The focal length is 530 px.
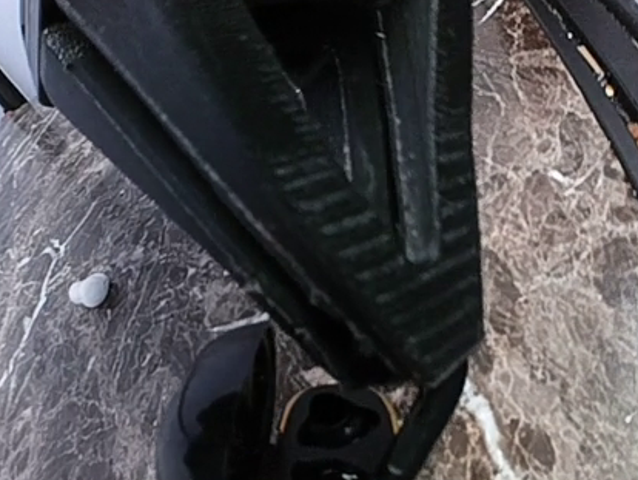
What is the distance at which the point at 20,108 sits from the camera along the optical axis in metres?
0.699

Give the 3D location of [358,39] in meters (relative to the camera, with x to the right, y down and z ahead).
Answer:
(0.007, -0.035, 0.088)

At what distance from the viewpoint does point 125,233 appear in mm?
307

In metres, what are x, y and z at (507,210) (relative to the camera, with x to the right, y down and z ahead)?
(0.073, -0.012, 0.195)

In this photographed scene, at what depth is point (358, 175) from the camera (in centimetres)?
8.8

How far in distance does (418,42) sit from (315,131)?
26mm

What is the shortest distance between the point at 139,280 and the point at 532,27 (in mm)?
257

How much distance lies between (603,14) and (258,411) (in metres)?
0.277

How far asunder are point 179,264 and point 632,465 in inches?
8.65

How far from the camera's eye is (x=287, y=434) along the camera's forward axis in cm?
9.1

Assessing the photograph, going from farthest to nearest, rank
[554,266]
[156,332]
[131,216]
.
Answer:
[131,216], [156,332], [554,266]

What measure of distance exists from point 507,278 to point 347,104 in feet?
0.362

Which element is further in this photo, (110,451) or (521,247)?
(110,451)

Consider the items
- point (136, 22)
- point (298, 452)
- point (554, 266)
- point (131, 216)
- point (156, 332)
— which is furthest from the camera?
point (131, 216)

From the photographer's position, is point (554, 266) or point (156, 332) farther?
point (156, 332)

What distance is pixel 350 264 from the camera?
0.064 metres

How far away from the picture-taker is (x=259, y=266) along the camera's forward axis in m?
0.077

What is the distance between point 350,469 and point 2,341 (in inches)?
12.13

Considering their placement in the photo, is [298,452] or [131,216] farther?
[131,216]

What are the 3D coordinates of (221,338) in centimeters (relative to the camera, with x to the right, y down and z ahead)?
(-1.8, 1.8, 9.7)

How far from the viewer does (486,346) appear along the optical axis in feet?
0.537

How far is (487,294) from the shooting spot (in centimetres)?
17.6

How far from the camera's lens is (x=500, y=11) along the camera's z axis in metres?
0.288
